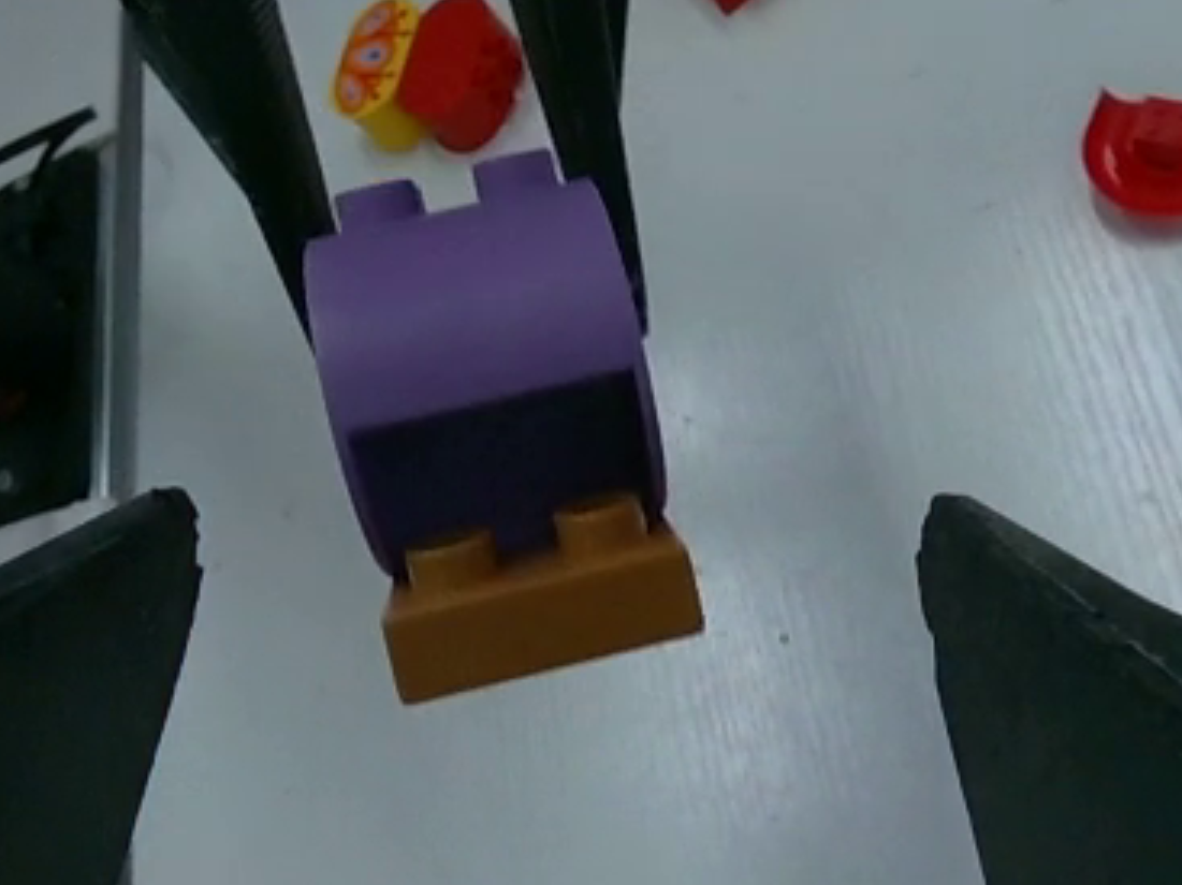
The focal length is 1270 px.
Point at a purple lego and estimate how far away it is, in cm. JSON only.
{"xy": [478, 339], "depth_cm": 12.4}
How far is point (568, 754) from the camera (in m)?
0.43
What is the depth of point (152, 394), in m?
0.59
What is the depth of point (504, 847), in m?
0.43
